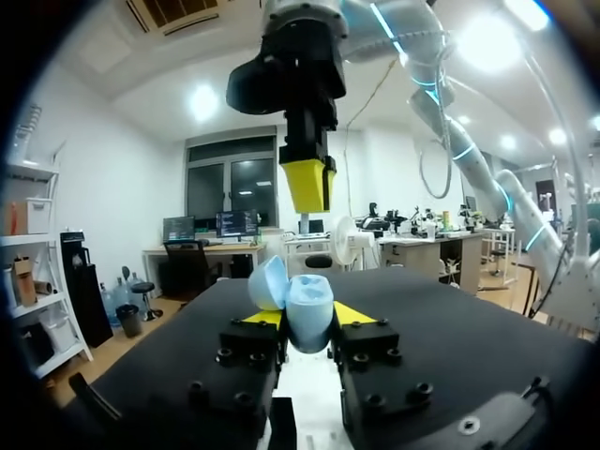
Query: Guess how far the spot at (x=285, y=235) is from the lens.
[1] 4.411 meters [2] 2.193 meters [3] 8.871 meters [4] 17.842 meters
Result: 2
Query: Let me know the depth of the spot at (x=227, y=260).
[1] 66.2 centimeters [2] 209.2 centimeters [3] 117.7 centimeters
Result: 2
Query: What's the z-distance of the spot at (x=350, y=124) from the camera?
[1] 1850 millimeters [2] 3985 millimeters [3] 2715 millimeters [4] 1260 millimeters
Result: 3
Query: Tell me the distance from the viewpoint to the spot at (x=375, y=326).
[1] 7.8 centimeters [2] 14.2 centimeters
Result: 1
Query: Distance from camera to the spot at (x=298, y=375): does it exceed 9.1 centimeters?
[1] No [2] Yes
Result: 2
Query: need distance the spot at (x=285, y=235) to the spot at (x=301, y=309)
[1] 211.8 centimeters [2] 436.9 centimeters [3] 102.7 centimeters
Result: 1
